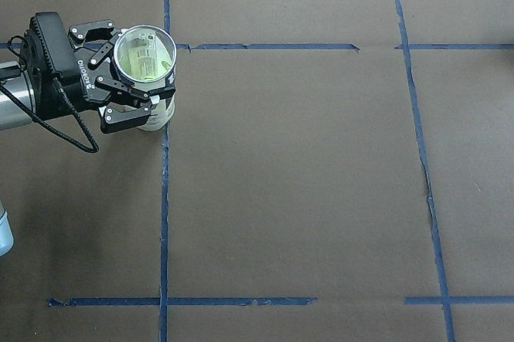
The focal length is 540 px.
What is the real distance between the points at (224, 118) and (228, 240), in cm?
18.9
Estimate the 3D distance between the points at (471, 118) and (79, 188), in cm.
62.2
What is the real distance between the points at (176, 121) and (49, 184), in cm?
21.8
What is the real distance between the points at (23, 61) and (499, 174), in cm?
71.5
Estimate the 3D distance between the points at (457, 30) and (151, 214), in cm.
59.6
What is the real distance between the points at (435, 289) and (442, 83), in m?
0.324
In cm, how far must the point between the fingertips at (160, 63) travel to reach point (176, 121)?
17.2
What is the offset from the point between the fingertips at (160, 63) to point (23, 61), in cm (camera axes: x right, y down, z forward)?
-14.4, 0.8, -11.6
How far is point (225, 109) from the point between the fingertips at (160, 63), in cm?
19.5
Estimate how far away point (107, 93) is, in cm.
64.5
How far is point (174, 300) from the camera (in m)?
0.759
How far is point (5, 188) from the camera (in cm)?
81.6
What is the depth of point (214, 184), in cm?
81.7
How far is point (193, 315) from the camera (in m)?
0.748
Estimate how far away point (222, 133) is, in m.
0.848
